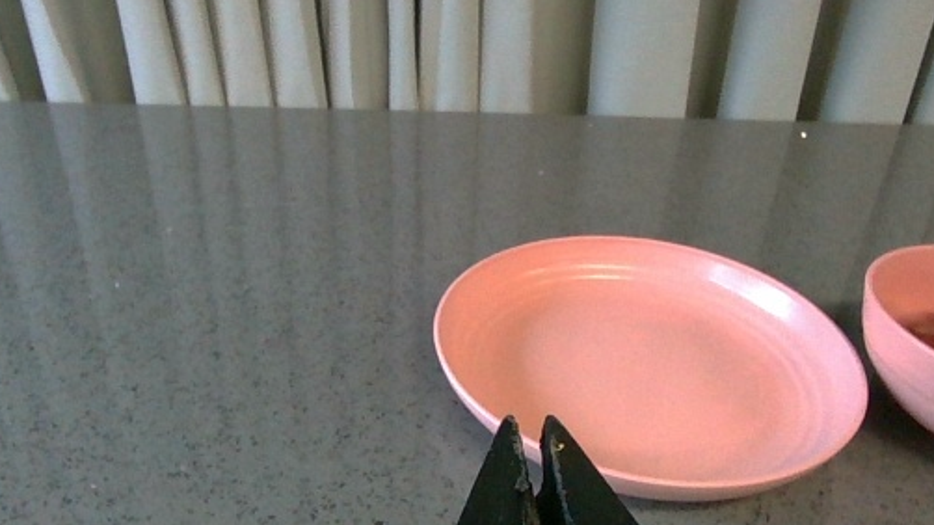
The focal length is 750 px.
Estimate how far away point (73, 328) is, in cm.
38.9
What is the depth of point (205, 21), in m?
0.692
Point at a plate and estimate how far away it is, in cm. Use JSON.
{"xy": [702, 382], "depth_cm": 35.0}
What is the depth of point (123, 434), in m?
0.319
